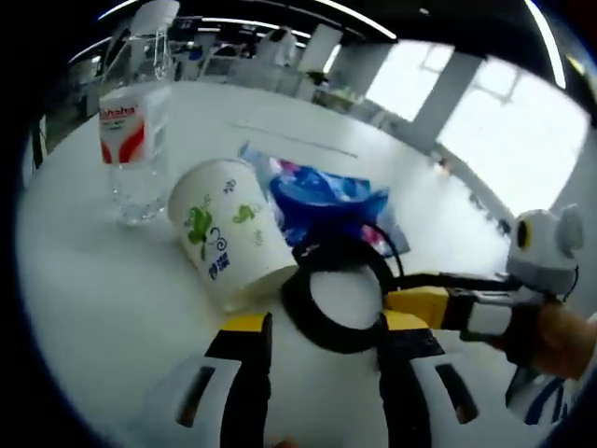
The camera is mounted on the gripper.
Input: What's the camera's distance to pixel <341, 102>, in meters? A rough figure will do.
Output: approx. 2.68 m
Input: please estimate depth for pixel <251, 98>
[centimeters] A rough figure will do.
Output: approx. 54 cm
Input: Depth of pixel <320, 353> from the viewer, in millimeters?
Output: approx. 119 mm
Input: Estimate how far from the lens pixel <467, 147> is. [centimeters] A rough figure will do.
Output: approx. 179 cm
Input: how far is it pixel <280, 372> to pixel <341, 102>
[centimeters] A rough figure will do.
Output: approx. 337 cm
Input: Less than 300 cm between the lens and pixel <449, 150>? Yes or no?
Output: yes
